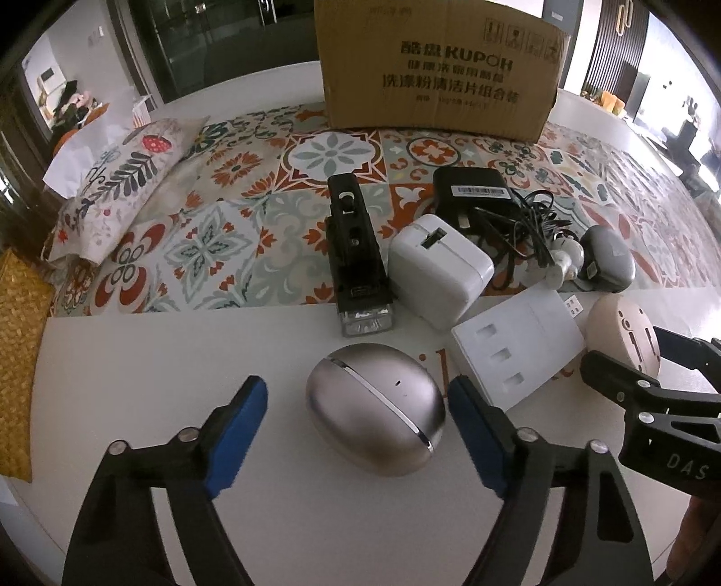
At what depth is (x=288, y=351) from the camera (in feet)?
0.469

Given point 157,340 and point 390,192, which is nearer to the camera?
point 157,340

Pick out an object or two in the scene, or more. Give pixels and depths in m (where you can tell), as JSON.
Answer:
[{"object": "cardboard box", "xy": [440, 68]}, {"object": "black flashlight", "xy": [356, 253], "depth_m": 0.126}, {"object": "silver egg-shaped case", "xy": [376, 408], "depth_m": 0.101}, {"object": "pillow", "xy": [117, 185]}, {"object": "toy", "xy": [624, 336]}]

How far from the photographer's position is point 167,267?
175 millimetres

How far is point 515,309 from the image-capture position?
12.7 centimetres

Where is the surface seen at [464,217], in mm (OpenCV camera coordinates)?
(63, -52, 147)

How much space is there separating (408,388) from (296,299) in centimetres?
8.4

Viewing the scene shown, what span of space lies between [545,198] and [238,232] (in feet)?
0.840

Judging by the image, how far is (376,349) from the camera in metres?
0.117

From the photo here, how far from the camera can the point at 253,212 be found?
192 millimetres

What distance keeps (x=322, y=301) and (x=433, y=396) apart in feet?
0.266

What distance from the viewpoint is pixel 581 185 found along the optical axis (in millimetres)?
201

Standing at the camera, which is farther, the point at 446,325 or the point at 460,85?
the point at 460,85

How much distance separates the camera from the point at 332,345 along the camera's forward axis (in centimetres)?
14.4

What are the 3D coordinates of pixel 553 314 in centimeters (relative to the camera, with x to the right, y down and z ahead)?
(10.8, 0.4, 12.5)

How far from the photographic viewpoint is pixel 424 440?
0.097 meters

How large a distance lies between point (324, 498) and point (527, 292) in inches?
5.85

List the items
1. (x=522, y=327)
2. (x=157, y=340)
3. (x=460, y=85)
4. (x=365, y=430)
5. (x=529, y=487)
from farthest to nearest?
1. (x=460, y=85)
2. (x=157, y=340)
3. (x=522, y=327)
4. (x=365, y=430)
5. (x=529, y=487)
